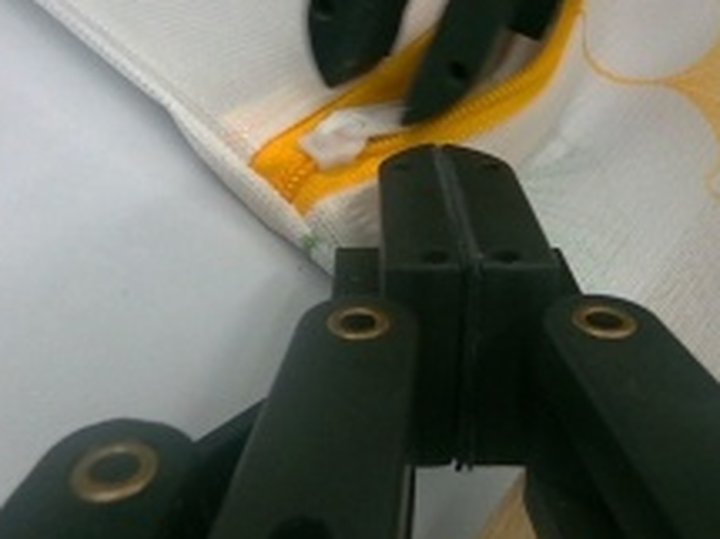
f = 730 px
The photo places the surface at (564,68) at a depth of 12.2 cm.
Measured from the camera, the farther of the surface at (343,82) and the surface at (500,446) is the surface at (343,82).
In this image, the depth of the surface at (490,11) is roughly 8.9 cm.
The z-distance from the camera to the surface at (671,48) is 13.3 cm.
